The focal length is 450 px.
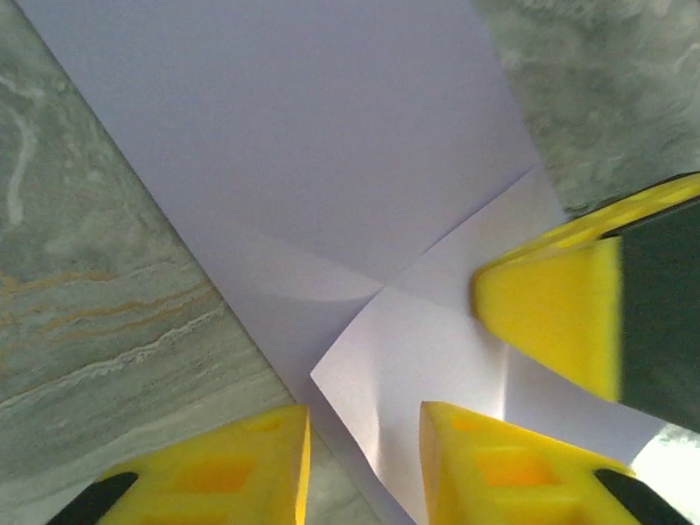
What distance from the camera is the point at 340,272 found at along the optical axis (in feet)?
0.360

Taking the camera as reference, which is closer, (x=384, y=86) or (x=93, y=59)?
(x=93, y=59)

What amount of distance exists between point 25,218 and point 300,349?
0.202 feet

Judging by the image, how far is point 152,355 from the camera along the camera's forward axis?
94 mm

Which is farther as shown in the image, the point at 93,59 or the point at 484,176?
the point at 484,176

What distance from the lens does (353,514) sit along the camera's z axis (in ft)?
0.374

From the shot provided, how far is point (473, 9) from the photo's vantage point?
0.401 feet

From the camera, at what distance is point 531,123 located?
0.432ft

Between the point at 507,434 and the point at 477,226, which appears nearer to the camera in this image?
the point at 507,434

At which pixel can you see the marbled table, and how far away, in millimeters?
(66, 271), 87 millimeters

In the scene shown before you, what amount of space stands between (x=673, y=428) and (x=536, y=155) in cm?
12.0

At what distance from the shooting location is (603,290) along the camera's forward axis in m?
0.089

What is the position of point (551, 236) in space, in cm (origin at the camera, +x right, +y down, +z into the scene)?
(5.7, -0.7, 12.4)

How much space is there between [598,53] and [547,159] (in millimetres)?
42

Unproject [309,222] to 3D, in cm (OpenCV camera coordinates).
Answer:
(-1.0, -1.0, 10.6)

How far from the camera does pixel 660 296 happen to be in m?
0.086

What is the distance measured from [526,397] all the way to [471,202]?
0.205 ft

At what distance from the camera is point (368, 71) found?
4.36 inches
